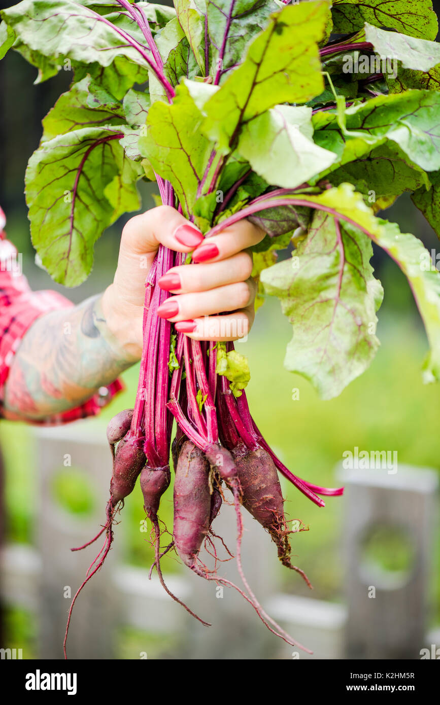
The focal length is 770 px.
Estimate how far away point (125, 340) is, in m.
0.577
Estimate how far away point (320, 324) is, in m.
0.447
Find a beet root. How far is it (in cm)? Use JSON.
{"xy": [265, 499], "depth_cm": 49.7}
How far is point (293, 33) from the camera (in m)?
0.386
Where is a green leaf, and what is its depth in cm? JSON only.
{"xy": [329, 305], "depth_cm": 44.7}
